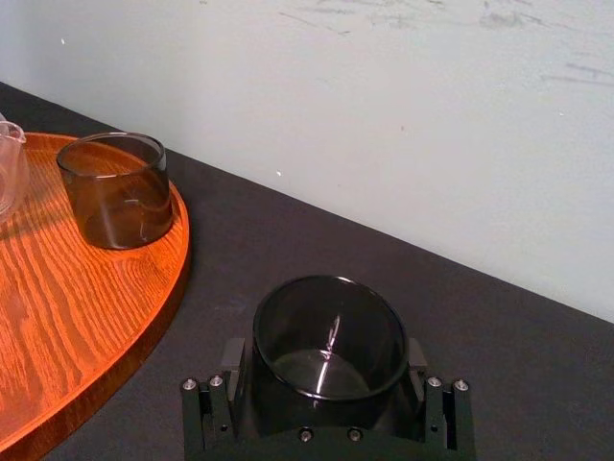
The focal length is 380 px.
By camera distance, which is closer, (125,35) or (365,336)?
(365,336)

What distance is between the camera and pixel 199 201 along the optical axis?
33.9cm

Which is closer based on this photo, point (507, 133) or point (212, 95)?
point (507, 133)

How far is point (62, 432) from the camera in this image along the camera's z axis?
168 millimetres

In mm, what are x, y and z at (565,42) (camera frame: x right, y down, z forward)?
(148, -111, 215)

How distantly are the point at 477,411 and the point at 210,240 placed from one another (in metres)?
0.212

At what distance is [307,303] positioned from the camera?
0.188m

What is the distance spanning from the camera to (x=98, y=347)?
7.99 inches

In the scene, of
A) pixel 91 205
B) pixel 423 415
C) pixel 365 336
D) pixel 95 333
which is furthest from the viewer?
pixel 91 205

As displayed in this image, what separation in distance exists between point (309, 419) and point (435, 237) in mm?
211

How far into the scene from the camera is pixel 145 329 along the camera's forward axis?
0.206 meters

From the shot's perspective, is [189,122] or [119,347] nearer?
[119,347]

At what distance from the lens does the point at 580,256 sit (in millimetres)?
266

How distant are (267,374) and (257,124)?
9.94 inches

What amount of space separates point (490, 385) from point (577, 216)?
13.2cm

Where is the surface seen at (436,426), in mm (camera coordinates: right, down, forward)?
(48, 71, 140)

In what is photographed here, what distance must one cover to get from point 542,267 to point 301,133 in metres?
0.219

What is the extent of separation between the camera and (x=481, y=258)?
0.994 feet

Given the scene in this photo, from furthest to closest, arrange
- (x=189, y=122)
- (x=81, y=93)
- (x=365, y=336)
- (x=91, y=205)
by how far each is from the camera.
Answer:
1. (x=81, y=93)
2. (x=189, y=122)
3. (x=91, y=205)
4. (x=365, y=336)

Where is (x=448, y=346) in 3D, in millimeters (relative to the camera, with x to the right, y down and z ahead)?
(88, 69, 238)

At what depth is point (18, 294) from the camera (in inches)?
8.89

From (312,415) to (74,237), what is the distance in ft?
0.734

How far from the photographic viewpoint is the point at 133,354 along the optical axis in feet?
0.653
